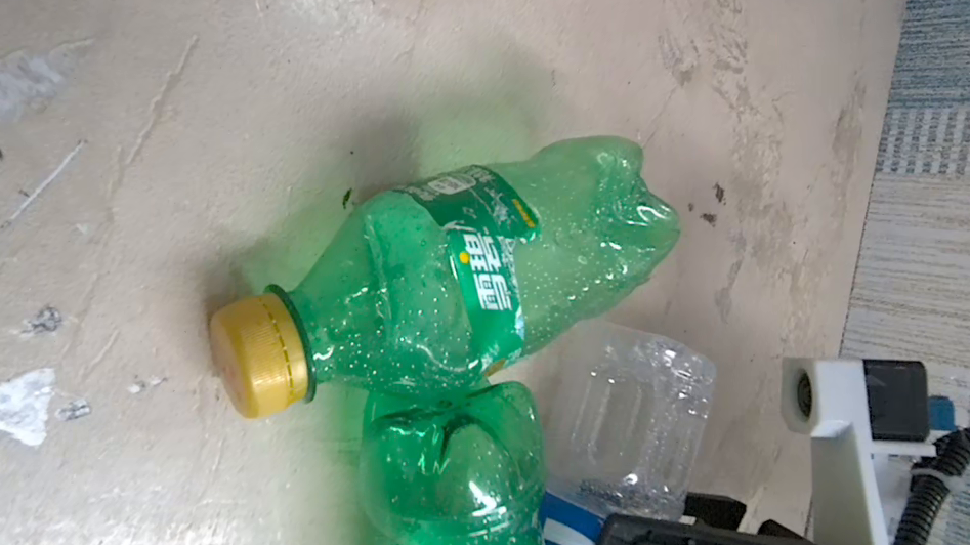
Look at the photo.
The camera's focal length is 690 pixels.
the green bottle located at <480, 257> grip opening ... 0.06 m
